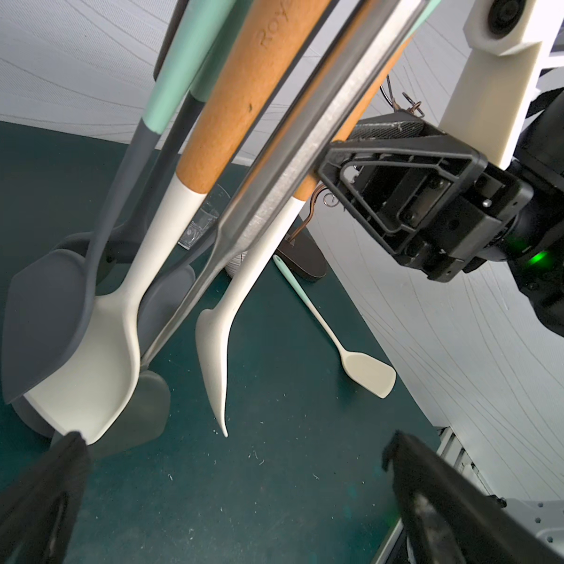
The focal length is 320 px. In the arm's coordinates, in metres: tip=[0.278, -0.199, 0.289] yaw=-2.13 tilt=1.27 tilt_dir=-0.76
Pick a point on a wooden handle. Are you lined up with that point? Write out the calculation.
Wooden handle: at (280, 22)
Where the gripper would land if lowered straight down: (65, 535)
Error right in the image: about -0.033 m (as if seen from straight overhead; perspective puts the point's pixel right of the landing spot)
Error up in the image: about 0.090 m
Image right, in the arm's axes = (cos(yaw), sin(yaw)) = (cos(-2.13), sin(-2.13)) = (-0.531, -0.848)
Image up, in the arm's axes = (-sin(yaw), cos(yaw)) = (0.848, -0.531)
Move = error right * image right + error up * image up = -0.033 * (-0.531, -0.848) + 0.090 * (0.848, -0.531) = (0.094, -0.020) m
New position = tip + move = (0.278, -0.199) + (0.094, -0.020) = (0.372, -0.219) m
Length of the move = sqrt(0.094^2 + (-0.020)^2) = 0.096 m
Lined up (within 0.02 m)? 0.096 >= 0.02, so no
